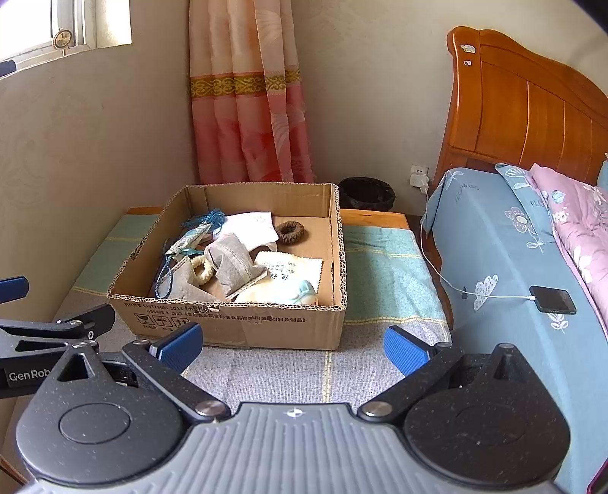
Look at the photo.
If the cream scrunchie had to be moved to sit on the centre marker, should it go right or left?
right
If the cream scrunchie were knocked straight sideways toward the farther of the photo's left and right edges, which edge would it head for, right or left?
right
